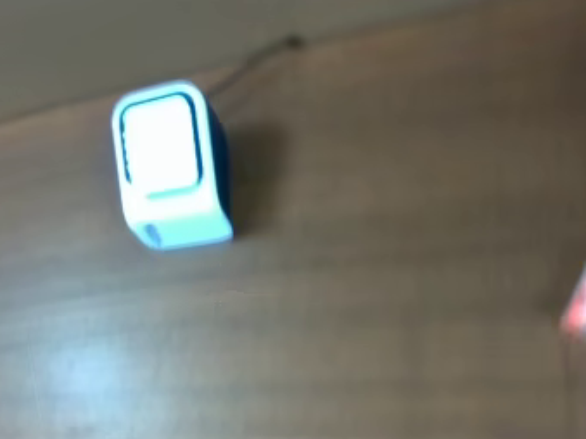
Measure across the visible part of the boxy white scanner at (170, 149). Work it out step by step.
True span ≈ 14.2 cm
Opposite edges: (162, 84), (183, 246)
Span in the image = sqrt((183 - 162)^2 + (246 - 84)^2) = 163 px
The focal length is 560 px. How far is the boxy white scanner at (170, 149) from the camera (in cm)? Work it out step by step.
Depth = focal length * true span / span in the image = 560 * 14.2 / 163 = 48.8 cm
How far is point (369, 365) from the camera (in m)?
0.449
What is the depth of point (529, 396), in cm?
40.4
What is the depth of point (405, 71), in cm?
50.9
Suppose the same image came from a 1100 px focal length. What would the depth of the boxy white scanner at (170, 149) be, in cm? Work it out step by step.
Depth = focal length * true span / span in the image = 1100 * 14.2 / 163 = 95.8 cm
